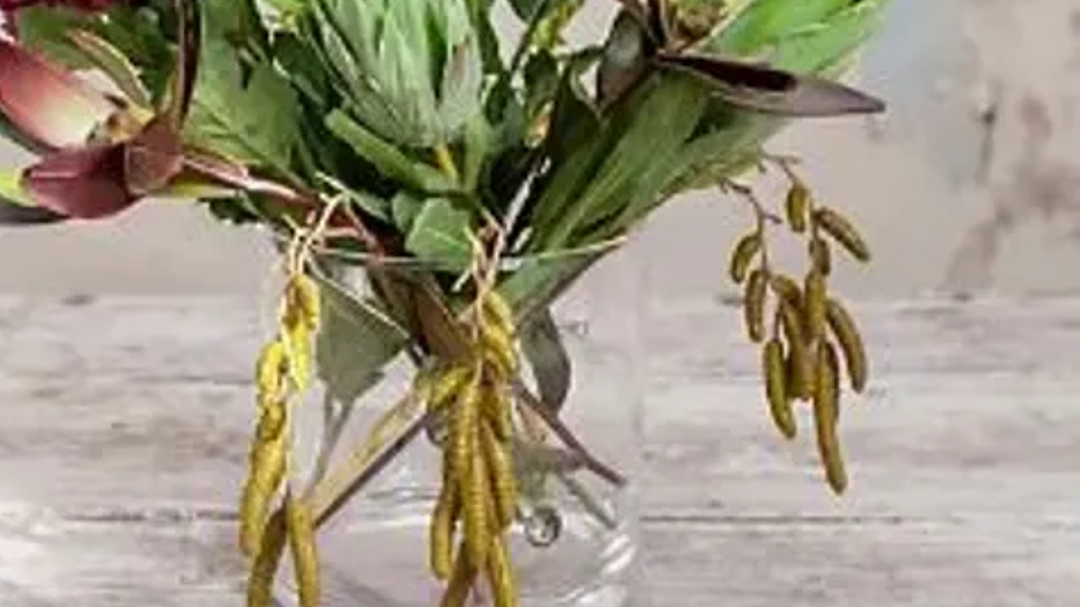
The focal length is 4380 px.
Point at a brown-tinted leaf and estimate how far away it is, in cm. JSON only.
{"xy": [771, 87], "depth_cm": 179.3}
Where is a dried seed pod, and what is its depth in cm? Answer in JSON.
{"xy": [264, 578], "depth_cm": 181.1}
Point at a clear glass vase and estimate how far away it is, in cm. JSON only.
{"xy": [410, 444], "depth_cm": 196.4}
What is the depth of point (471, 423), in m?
1.779
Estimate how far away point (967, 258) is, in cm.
260.8
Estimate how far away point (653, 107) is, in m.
1.860
